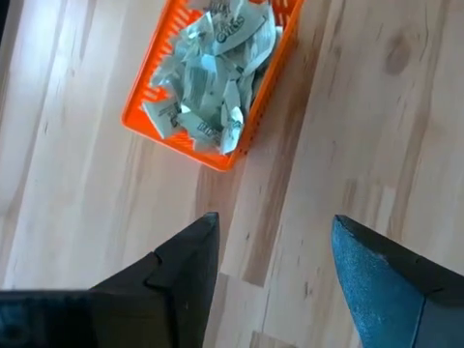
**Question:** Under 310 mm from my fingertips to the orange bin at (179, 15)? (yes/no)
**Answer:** Yes

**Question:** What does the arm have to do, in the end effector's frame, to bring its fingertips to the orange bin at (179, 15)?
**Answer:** Left 73 mm, up 94 mm, forward 203 mm

